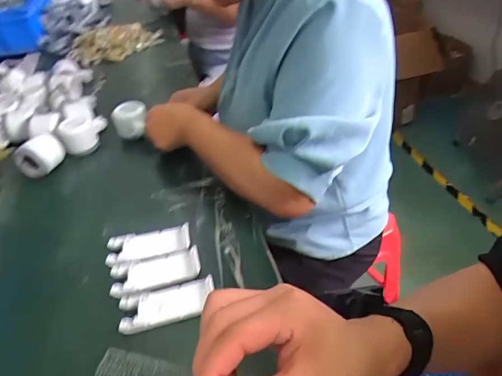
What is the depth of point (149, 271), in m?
0.46
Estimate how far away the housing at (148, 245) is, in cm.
50.4
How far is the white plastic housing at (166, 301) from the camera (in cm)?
42.7
